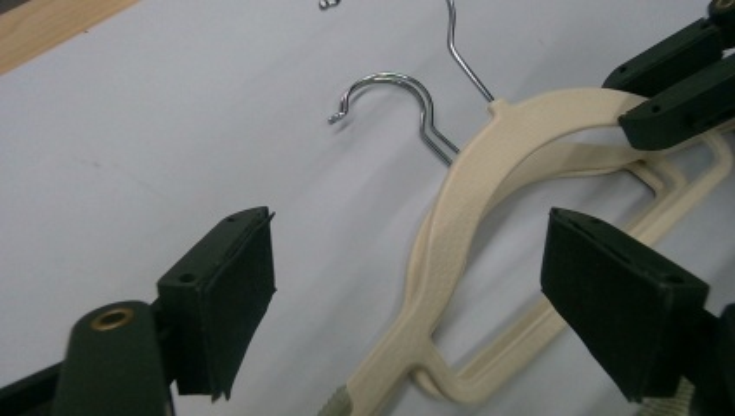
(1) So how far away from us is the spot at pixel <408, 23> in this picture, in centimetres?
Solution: I'd say 24.0 centimetres.
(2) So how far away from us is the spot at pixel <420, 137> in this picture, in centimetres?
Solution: I'd say 19.8 centimetres.
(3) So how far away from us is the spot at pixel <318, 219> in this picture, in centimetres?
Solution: I'd say 17.6 centimetres.
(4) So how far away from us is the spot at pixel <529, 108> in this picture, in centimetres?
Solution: I'd say 13.8 centimetres.
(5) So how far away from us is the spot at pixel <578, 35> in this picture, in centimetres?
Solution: I'd say 23.5 centimetres.
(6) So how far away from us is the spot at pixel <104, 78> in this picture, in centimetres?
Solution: I'd say 21.6 centimetres.
